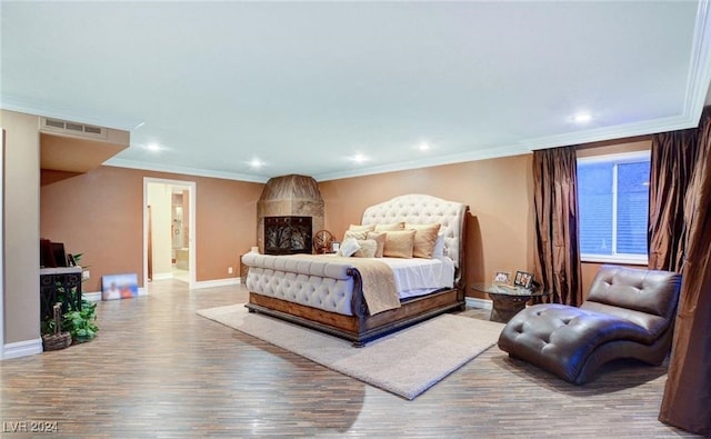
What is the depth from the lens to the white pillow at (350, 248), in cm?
473.0
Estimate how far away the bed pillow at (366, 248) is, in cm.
478.5
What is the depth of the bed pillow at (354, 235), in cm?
521.3
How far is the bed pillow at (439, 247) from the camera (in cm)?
497.3
